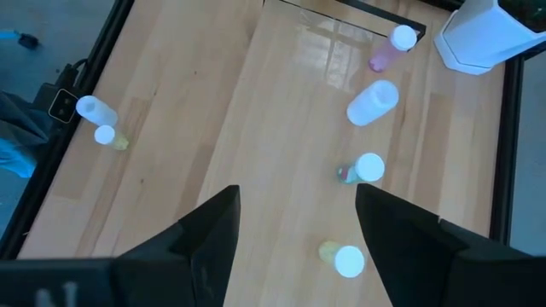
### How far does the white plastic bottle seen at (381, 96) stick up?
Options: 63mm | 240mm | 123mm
63mm

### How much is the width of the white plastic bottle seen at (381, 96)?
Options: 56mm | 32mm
32mm

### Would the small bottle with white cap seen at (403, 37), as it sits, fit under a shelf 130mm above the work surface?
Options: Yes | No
Yes

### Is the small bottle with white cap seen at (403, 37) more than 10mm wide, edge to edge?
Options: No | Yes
Yes

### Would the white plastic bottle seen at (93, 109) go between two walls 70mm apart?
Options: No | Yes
Yes

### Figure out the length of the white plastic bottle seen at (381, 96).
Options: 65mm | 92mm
65mm

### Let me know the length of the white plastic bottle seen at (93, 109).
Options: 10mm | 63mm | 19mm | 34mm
63mm

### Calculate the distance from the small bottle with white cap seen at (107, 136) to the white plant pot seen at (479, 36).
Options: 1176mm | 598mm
598mm

